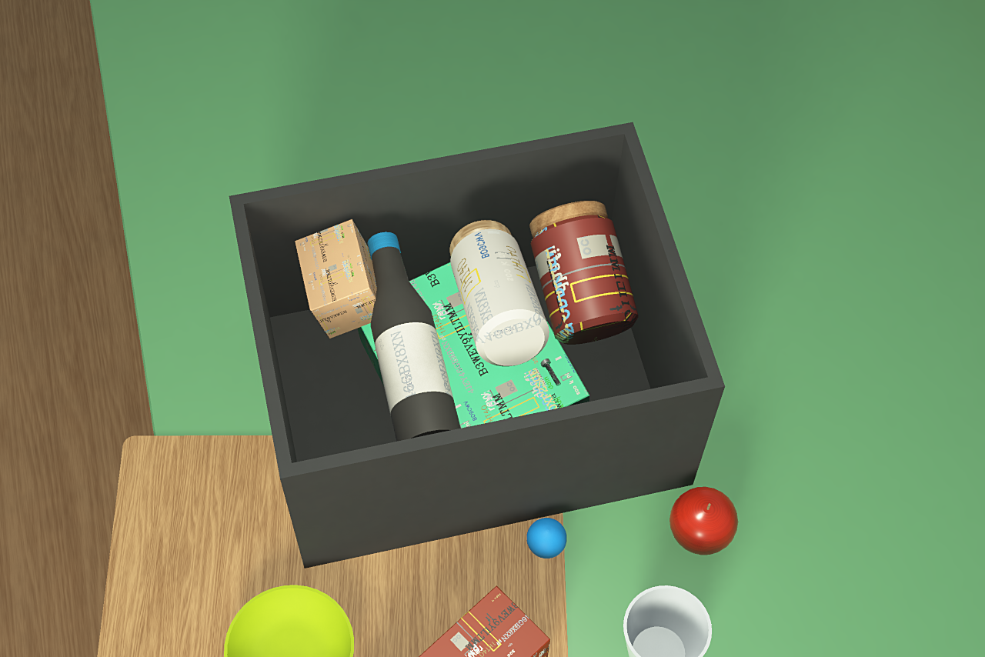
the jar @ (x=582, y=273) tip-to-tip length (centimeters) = 14
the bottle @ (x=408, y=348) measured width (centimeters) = 6
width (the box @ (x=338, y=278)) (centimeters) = 7
